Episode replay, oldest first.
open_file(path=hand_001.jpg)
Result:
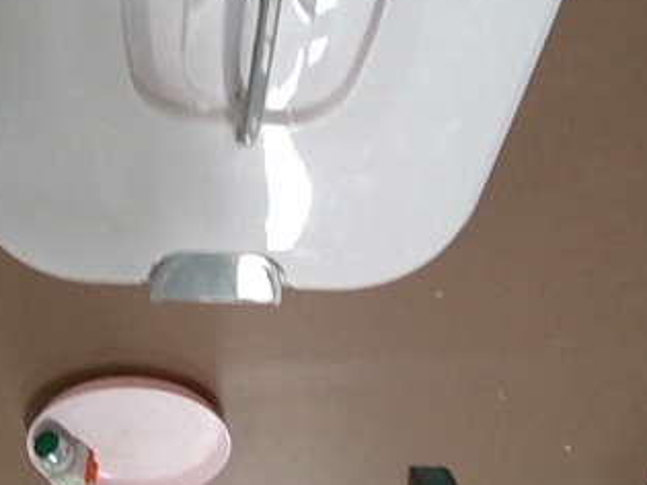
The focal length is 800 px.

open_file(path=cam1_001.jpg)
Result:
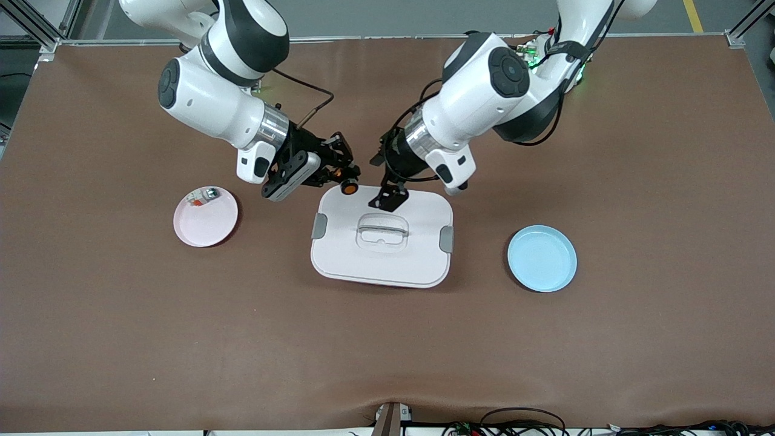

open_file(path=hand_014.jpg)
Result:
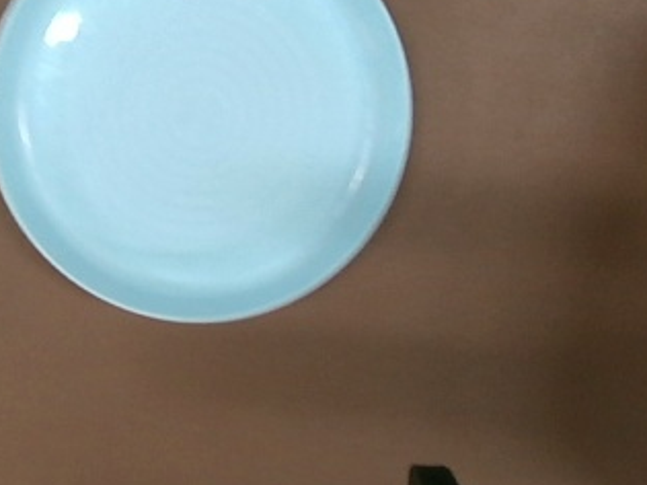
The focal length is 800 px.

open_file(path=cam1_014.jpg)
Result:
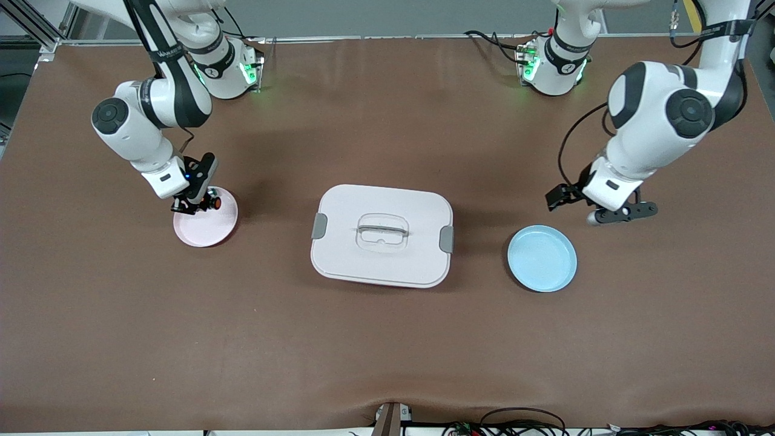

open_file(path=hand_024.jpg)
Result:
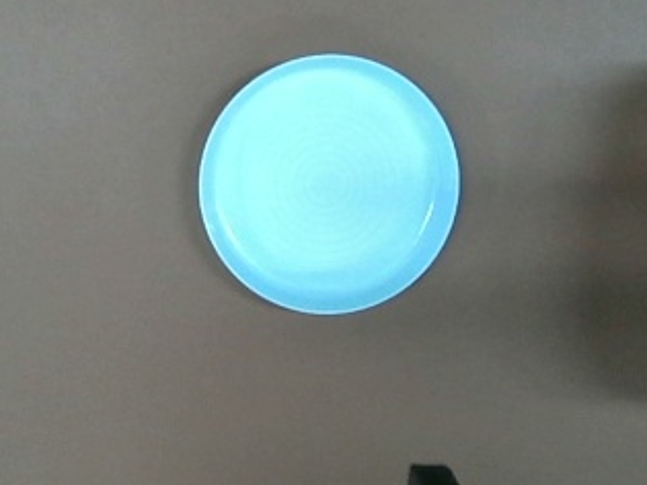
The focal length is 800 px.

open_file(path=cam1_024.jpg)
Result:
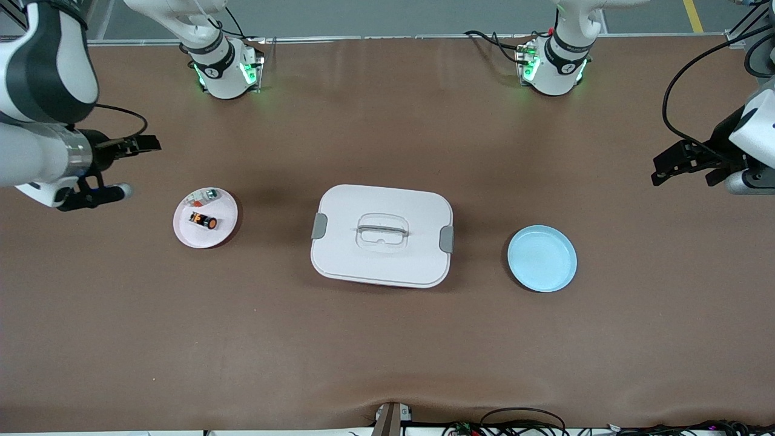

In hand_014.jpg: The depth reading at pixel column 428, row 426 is 41 cm.
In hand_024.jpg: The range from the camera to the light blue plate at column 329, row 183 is 59 cm.
